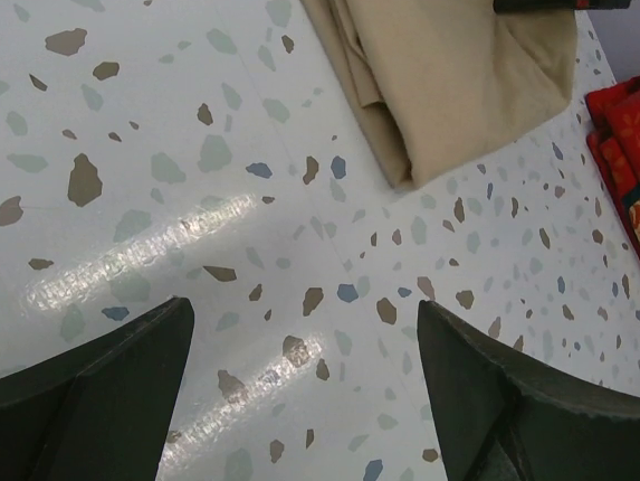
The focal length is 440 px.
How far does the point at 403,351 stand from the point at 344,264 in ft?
0.23

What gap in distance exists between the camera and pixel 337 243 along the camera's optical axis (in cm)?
27.5

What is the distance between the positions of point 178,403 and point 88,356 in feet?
0.42

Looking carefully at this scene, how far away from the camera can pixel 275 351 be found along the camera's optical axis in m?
0.24

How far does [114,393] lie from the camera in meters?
0.09

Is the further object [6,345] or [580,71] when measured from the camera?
[580,71]

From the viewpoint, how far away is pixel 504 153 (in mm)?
387

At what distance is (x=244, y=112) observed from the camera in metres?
0.26

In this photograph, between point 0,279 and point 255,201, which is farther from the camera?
point 255,201

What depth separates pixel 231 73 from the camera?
0.26 m

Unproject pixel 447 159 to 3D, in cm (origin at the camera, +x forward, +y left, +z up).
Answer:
(31.2, -9.2, 5.9)

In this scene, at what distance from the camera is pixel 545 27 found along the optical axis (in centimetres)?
36.2

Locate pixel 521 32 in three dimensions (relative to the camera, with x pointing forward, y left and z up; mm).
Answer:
(371, -175, 180)

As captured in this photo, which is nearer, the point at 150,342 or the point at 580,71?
the point at 150,342

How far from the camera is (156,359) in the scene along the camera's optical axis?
0.12 metres

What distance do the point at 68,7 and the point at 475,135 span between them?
27.4 cm

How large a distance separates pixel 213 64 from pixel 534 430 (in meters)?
0.25

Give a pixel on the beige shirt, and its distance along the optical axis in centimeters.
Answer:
[443,66], 32.9 centimeters
